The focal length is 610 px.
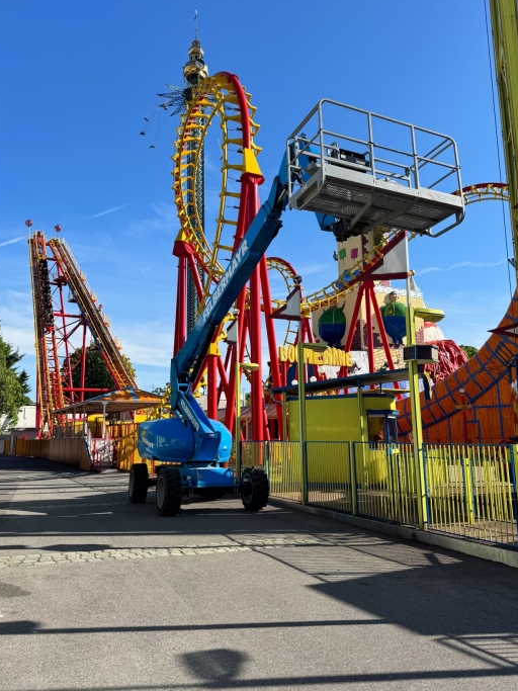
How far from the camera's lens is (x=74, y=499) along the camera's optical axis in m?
16.0

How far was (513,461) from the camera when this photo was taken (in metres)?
7.85

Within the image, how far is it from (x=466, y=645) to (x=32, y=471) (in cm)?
2755

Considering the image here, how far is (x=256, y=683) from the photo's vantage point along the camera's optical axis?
4.03 m

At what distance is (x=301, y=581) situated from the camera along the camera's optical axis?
6.86 metres

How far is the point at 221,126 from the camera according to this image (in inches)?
887

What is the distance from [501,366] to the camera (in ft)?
77.7

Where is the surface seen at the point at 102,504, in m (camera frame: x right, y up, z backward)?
(-3.73, -3.78, -14.83)

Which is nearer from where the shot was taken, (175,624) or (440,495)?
(175,624)

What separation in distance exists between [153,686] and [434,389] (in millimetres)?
25115

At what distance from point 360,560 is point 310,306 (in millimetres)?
21044

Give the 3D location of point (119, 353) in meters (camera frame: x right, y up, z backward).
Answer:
(-9.86, -0.55, -43.70)

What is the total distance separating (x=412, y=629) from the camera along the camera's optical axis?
512 cm

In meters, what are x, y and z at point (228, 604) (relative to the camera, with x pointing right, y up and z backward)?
(-0.29, -2.48, -5.95)

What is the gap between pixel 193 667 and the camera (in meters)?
4.33

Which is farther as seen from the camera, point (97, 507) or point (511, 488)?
point (97, 507)

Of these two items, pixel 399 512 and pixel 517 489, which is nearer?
pixel 517 489

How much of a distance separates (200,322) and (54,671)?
9.61m

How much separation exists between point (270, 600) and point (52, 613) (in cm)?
205

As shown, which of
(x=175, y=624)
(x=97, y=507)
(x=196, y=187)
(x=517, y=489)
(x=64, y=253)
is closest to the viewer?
(x=175, y=624)

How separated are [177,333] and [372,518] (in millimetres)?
16995

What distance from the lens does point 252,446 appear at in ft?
53.3

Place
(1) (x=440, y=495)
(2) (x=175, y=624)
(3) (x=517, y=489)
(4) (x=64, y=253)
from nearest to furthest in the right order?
(2) (x=175, y=624) → (3) (x=517, y=489) → (1) (x=440, y=495) → (4) (x=64, y=253)
